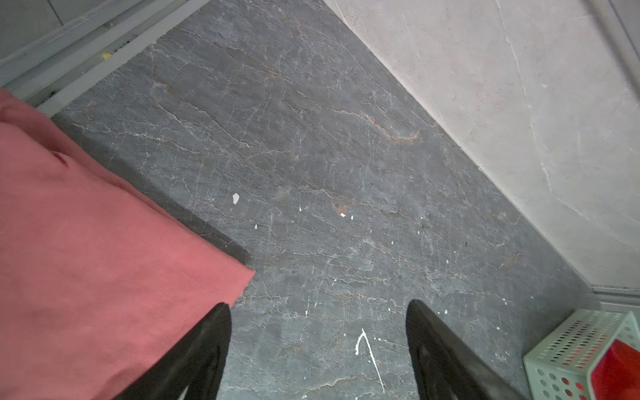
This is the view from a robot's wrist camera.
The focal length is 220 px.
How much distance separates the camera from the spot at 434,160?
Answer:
0.403 metres
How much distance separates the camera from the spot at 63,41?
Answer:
0.230 metres
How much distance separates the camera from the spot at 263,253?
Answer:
0.229 metres
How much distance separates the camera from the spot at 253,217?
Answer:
0.233 metres
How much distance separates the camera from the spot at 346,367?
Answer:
0.242 metres
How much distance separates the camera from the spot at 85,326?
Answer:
0.153 metres
